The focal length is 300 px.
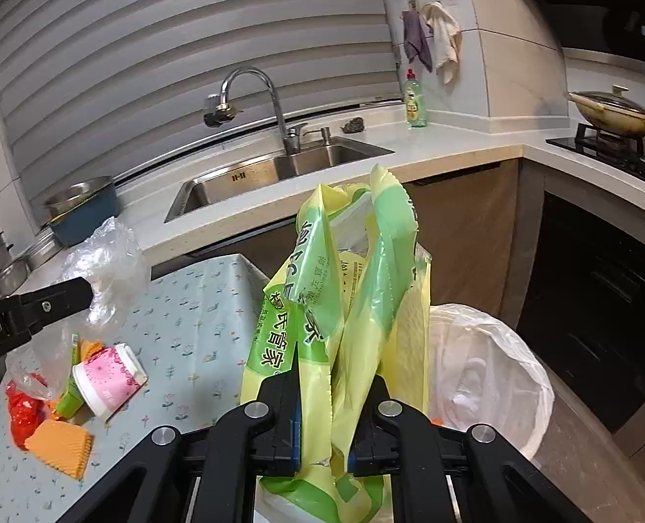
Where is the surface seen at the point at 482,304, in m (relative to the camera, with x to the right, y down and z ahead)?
(0.570, 0.147, 0.967)

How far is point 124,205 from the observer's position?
3.099ft

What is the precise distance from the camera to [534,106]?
80.1cm

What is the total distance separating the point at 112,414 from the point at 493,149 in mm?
938

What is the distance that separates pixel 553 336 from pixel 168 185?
1.45m

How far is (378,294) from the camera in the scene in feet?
0.28

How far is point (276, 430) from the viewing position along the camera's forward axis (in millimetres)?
71

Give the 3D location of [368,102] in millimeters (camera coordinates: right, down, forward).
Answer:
(188, -665, 1129)

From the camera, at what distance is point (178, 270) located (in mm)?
550

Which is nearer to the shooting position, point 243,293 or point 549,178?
point 243,293

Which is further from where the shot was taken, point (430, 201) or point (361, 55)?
point (361, 55)

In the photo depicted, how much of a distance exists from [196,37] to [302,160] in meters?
0.63

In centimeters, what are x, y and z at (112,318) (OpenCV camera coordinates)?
(-12.6, 3.2, 14.8)

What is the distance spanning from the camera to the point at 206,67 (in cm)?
86.9

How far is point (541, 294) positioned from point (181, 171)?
1.31 m

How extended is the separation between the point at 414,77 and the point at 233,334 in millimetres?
1023

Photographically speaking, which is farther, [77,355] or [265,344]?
[77,355]

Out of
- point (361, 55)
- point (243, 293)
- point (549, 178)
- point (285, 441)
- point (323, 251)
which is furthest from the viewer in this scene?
point (361, 55)

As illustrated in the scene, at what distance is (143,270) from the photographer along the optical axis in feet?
0.56

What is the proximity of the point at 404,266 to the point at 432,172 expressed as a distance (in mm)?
626

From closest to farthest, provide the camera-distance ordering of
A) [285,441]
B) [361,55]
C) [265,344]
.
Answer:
[285,441], [265,344], [361,55]

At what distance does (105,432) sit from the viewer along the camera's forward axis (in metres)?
0.25

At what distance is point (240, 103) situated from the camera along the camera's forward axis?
3.228 ft
